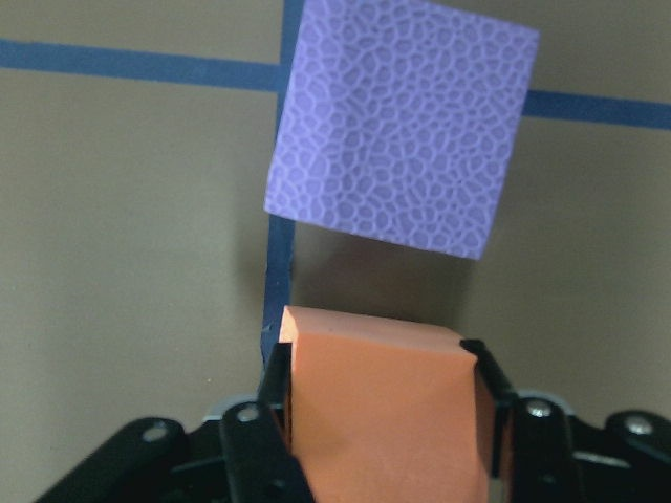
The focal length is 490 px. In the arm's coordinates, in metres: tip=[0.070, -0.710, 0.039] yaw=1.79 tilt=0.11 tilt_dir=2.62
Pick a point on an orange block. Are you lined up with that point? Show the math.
Orange block: at (385, 419)
Where the gripper would land: (379, 368)
Error right in the image ≈ -0.002 m
Error up in the image ≈ -0.005 m
Image right, in the arm's axes = (cos(yaw), sin(yaw)) = (cos(1.79), sin(1.79)) = (-0.217, 0.976)
Image up, in the arm's axes = (-sin(yaw), cos(yaw)) = (-0.976, -0.217)
Move = error right × image right + error up × image up = -0.002 × (-0.217, 0.976) + (-0.005) × (-0.976, -0.217) = (0.005, -0.001) m
New position = tip + move = (0.070, -0.710) + (0.005, -0.001) = (0.075, -0.711) m
Length of the move = √(0.005² + (-0.001)²) = 0.005 m
Lined up (within 0.02 m)? 0.005 < 0.02, so yes
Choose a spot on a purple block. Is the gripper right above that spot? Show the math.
Purple block: at (406, 93)
Where the gripper would land: (379, 368)
Error right in the image ≈ 0.004 m
Error up in the image ≈ 0.081 m
Image right, in the arm's axes = (cos(yaw), sin(yaw)) = (cos(1.79), sin(1.79)) = (-0.217, 0.976)
Image up, in the arm's axes = (-sin(yaw), cos(yaw)) = (-0.976, -0.217)
Move = error right × image right + error up × image up = 0.004 × (-0.217, 0.976) + 0.081 × (-0.976, -0.217) = (-0.080, -0.014) m
New position = tip + move = (0.070, -0.710) + (-0.080, -0.014) = (-0.010, -0.724) m
Length of the move = √((-0.080)² + (-0.014)²) = 0.081 m
Lined up (within 0.02 m)? 0.081 ≥ 0.02, so no
